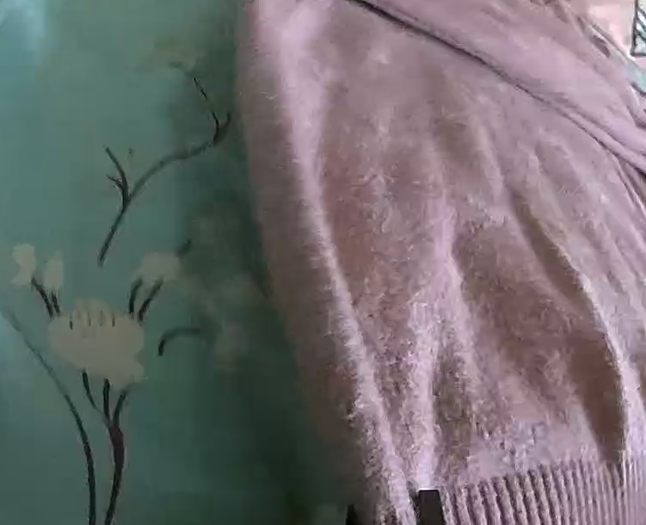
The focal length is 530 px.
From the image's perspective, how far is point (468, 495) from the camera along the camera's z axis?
0.456 ft

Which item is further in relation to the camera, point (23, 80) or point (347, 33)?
point (347, 33)

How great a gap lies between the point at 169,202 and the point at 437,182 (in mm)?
117

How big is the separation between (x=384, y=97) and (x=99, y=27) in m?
0.156

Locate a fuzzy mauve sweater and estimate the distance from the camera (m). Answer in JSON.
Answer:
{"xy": [492, 270], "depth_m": 0.209}

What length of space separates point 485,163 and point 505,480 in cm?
17.1

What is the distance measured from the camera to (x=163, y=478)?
13.0cm

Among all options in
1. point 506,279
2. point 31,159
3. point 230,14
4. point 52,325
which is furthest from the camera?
point 230,14

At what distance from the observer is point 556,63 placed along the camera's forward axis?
472 millimetres

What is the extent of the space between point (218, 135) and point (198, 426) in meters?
0.125

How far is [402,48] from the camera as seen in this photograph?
337 mm

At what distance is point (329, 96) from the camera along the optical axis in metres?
0.245

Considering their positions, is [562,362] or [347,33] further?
[347,33]

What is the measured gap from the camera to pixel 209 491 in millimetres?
131

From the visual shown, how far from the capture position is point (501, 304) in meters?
0.198

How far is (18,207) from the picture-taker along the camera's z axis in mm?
163

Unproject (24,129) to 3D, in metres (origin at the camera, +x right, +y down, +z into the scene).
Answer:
(-0.119, -0.058, 0.183)

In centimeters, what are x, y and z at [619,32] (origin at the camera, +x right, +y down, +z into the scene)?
(44.6, -39.2, 69.1)
